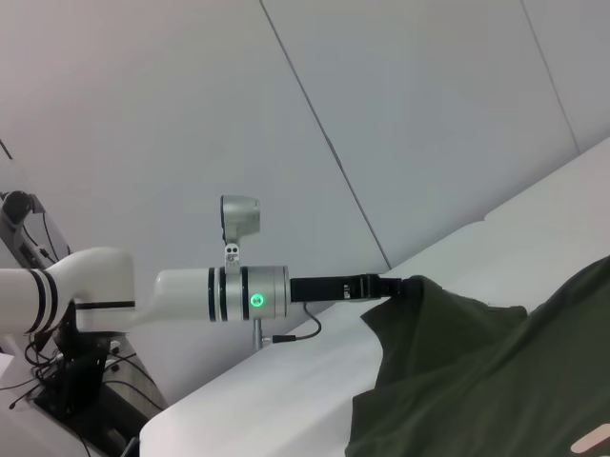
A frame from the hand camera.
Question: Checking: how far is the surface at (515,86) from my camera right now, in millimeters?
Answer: 925 mm

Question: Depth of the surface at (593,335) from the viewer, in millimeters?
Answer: 499 mm

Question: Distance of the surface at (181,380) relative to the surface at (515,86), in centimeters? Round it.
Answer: 69 cm

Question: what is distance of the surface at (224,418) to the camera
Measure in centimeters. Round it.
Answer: 72 cm

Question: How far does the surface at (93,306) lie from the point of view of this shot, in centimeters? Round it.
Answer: 55 cm

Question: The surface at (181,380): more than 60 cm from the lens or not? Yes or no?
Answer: Yes

